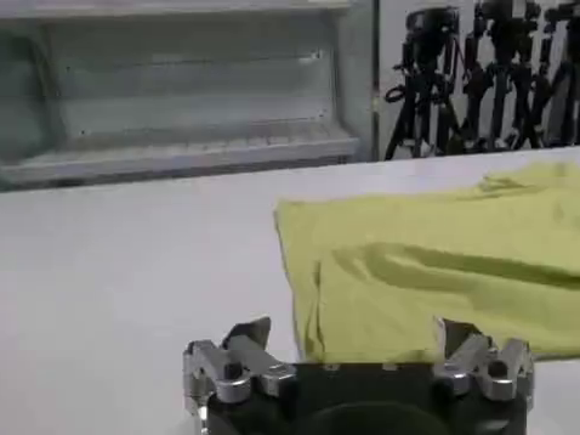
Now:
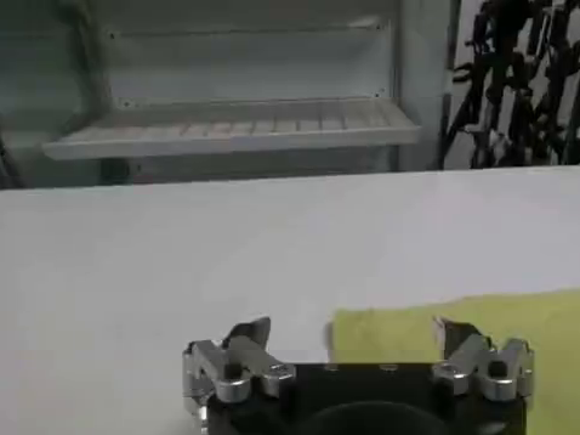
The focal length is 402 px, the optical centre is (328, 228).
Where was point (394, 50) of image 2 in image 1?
[334, 76]
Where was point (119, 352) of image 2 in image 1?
[90, 288]
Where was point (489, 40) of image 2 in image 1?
[415, 64]
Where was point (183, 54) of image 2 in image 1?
[138, 83]
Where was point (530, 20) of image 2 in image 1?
[444, 46]
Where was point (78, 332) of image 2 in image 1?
[54, 279]
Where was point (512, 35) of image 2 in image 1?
[433, 60]
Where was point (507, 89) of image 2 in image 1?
[432, 104]
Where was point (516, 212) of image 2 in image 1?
[418, 187]
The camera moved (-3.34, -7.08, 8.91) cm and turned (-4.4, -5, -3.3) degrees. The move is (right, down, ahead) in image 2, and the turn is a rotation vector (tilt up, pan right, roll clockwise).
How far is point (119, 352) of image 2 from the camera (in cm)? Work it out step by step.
In image 1: (90, 288)
Lens distortion: small
With the camera's turn undone = (90, 288) rotated by (4.4, 5, 3.3) degrees = (135, 243)
Parallax in y = 243 - 352 = -109 px
Pixels from centre = 243 - 228 = 15 px
Depth = (focal length * move down - pixels from centre * move ahead) / parallax = (402 * (-7.08) - 15 * 8.91) / (-109) = (-2846.16 - 133.65) / (-109) = -2979.81 / (-109) = 27.3 cm
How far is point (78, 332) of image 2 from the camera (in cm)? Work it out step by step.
In image 1: (54, 279)
Lens distortion: small
With the camera's turn undone = (54, 279) rotated by (4.4, 5, 3.3) degrees = (102, 232)
Parallax in y = 232 - 332 = -100 px
Pixels from centre = 232 - 228 = 4 px
Depth = (focal length * move down - pixels from centre * move ahead) / parallax = (402 * (-7.08) - 4 * 8.91) / (-100) = (-2846.16 - 35.64) / (-100) = -2881.8 / (-100) = 28.8 cm
